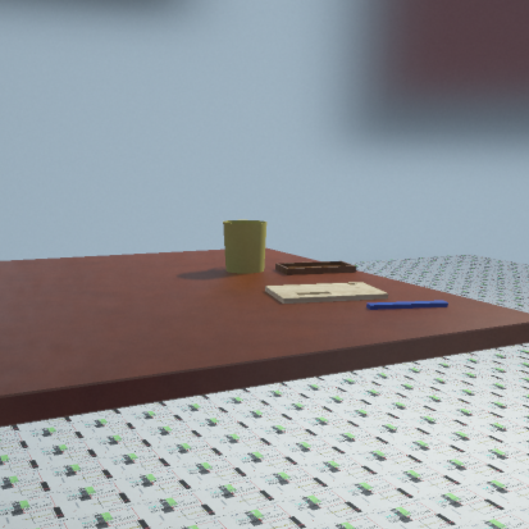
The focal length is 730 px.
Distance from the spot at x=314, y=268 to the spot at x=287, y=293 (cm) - 25 centimeters
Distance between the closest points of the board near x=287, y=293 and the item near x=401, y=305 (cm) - 6 centimeters
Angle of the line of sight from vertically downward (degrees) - 82°
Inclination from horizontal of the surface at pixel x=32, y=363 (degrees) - 0°
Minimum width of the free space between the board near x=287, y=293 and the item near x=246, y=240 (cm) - 18 centimeters
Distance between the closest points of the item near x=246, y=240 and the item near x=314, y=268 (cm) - 2 centimeters
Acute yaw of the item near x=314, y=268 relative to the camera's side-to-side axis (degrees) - 17°
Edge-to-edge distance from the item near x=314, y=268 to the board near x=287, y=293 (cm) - 15 centimeters
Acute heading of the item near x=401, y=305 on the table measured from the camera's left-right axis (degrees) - 10°
